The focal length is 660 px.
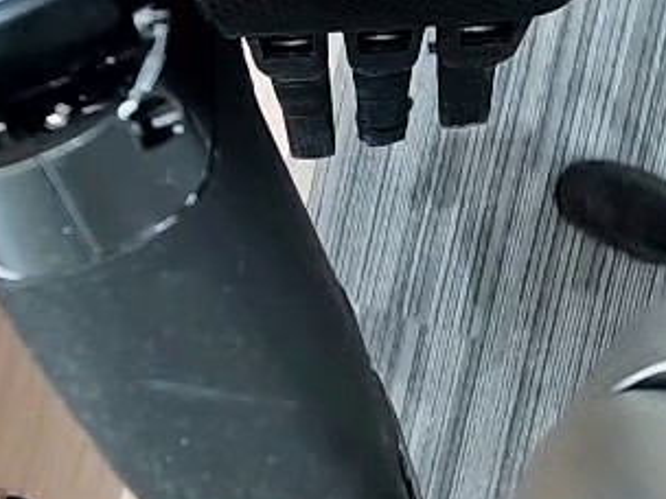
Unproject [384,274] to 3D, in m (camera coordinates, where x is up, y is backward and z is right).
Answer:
(-0.023, -0.653, 0.049)

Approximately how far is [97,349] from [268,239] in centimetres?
2.0

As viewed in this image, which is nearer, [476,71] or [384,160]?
[476,71]

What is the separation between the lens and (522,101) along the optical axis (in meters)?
0.591

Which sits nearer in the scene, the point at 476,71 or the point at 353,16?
the point at 353,16

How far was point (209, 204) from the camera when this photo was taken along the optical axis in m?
0.063

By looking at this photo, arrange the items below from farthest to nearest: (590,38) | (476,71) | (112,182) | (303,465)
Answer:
(590,38)
(476,71)
(303,465)
(112,182)

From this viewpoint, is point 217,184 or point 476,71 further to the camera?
point 476,71

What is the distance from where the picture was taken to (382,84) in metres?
0.150

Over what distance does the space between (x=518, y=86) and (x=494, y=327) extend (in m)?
0.217

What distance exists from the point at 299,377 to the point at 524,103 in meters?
0.563

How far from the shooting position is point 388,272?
2.134 ft

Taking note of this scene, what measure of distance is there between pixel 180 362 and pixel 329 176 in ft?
1.998

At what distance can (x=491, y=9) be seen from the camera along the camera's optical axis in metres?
0.072

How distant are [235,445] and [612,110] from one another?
56.4cm

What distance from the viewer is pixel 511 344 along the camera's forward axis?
0.606 m

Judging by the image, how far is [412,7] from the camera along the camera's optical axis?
0.069 metres

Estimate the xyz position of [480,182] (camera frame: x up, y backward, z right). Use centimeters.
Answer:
(6.2, -61.0, 13.4)

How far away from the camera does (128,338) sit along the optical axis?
0.066 metres

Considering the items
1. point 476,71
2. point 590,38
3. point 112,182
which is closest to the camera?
point 112,182

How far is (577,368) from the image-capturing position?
586mm

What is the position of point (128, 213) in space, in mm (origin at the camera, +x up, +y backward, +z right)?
(3, -60, -19)

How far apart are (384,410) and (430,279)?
0.550 metres
